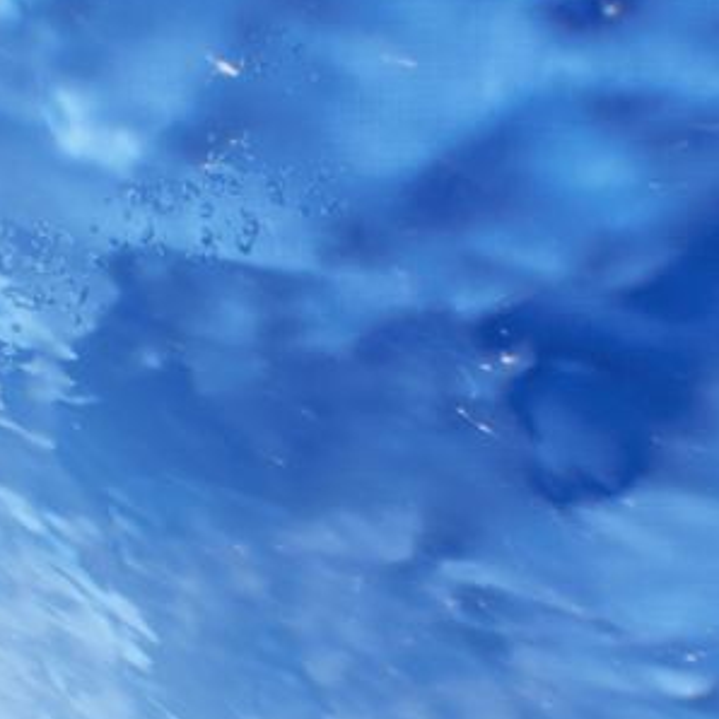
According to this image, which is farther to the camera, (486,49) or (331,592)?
(331,592)

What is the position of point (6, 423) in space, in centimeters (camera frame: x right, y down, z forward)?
(-704, 130, 1478)

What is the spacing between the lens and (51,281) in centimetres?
1155

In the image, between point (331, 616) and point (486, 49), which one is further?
point (331, 616)

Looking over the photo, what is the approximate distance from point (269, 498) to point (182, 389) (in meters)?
2.12

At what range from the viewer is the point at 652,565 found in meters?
8.68

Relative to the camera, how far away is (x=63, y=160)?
1007 centimetres

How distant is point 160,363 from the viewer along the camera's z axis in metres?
11.3

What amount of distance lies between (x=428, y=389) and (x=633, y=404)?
2.24 meters

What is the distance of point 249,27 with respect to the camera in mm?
7848

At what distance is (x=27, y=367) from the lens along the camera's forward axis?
13.2 meters

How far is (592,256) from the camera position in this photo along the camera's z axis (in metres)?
7.30

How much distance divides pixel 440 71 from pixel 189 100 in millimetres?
2927

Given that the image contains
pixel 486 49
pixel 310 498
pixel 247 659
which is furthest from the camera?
pixel 247 659

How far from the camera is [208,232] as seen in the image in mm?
9461

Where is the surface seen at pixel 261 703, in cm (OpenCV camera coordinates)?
(-214, 747, 1573)

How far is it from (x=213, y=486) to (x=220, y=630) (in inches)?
171

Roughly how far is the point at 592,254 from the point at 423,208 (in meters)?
1.66

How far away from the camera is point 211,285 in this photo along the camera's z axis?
9.91m

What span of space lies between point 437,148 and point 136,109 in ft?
12.1

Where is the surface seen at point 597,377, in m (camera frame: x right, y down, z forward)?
(2.31, 0.23, 7.87)

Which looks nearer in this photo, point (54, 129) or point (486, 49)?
point (486, 49)

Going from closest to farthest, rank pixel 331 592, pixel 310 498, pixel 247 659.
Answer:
pixel 310 498, pixel 331 592, pixel 247 659
